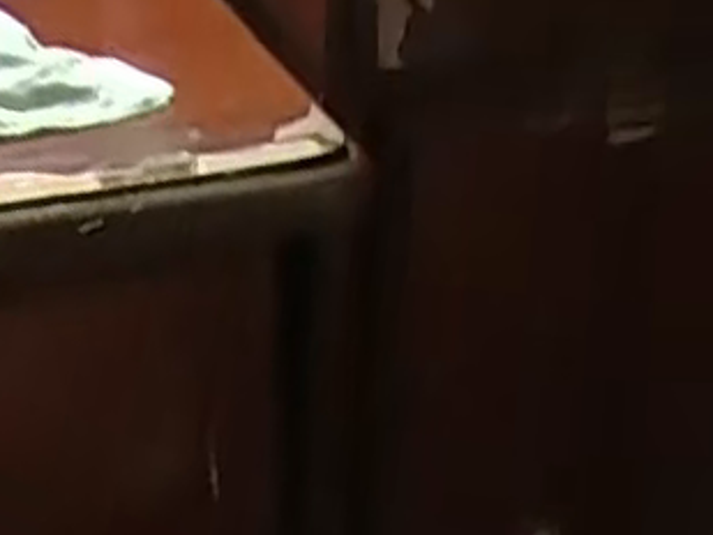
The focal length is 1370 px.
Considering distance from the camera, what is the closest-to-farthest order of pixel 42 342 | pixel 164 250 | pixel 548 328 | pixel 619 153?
pixel 164 250 < pixel 42 342 < pixel 619 153 < pixel 548 328

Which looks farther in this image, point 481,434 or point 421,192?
point 481,434

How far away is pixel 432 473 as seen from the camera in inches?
32.40

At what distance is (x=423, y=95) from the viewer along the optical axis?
0.622 metres

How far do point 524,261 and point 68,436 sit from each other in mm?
254

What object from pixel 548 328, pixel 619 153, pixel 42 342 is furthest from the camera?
pixel 548 328

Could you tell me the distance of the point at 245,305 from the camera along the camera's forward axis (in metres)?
0.558

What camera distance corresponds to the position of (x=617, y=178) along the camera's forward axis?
684mm

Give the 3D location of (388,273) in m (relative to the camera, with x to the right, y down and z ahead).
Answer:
(0.017, 0.003, 0.725)

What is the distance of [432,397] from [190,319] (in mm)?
251

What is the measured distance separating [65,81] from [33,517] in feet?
0.750

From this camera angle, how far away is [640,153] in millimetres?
671

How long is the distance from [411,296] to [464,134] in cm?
12.1

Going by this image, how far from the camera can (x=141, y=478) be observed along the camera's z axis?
65.2 centimetres

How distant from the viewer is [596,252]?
72.0 cm

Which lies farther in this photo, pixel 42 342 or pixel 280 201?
pixel 42 342

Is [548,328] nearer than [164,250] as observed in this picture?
No

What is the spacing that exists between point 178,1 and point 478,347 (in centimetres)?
25.3

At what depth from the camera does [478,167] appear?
2.186 ft

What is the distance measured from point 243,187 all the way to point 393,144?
0.139 metres

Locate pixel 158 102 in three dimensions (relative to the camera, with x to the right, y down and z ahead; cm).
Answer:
(-8.3, -6.9, 56.9)

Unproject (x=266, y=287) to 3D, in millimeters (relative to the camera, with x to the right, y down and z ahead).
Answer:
(-37, 8, 552)

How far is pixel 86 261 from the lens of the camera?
50.9 centimetres
